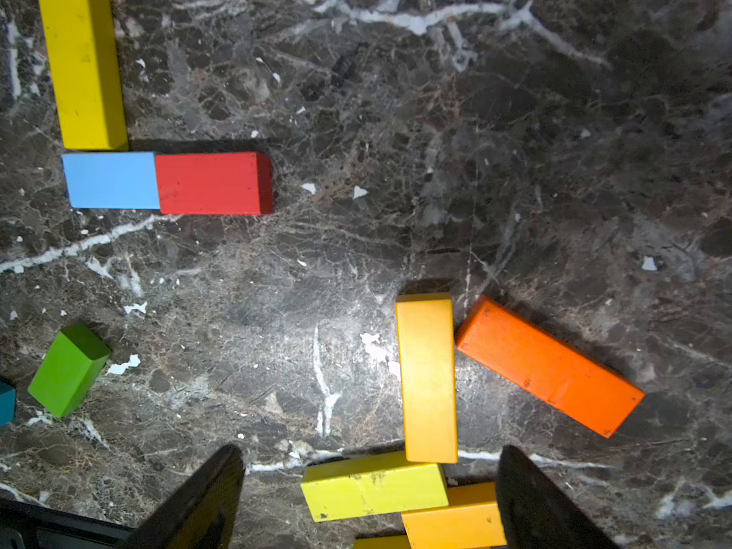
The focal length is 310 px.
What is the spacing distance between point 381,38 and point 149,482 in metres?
0.316

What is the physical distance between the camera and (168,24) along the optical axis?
165mm

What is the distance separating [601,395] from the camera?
151mm

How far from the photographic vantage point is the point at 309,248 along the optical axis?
17.6cm

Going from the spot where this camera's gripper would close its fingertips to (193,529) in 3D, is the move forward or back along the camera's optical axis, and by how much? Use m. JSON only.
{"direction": "back", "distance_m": 0.026}

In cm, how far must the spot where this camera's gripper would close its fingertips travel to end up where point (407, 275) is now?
9.4

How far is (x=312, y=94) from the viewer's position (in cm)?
16.0

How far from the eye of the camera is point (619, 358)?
16.0 centimetres

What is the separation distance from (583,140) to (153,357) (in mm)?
277

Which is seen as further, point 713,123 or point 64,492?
point 64,492

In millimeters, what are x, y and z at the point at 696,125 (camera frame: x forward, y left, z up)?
(136, -146, 61)

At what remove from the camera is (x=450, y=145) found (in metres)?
0.154

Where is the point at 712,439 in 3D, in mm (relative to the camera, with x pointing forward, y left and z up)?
(159, -182, -81)

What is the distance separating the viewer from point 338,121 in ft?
0.527

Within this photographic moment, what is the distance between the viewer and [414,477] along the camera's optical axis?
0.580ft

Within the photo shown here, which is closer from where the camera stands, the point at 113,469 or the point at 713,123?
the point at 713,123

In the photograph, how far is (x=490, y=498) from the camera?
174 millimetres

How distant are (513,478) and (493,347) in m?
0.079

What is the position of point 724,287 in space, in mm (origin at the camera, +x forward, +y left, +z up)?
(146, -171, -6)

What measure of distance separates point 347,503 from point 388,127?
0.671 feet

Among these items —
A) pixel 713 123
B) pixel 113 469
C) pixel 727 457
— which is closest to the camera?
pixel 713 123

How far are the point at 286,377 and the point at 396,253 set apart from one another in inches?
3.99

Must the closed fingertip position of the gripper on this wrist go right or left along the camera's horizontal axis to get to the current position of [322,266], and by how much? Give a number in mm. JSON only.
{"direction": "left", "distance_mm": 26}

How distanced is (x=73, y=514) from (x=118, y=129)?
295 mm

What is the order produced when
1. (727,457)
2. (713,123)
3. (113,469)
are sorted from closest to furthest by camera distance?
(713,123)
(727,457)
(113,469)

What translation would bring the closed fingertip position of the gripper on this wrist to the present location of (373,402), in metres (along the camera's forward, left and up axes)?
(0.094, -0.004, -0.021)

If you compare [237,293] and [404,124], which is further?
[237,293]
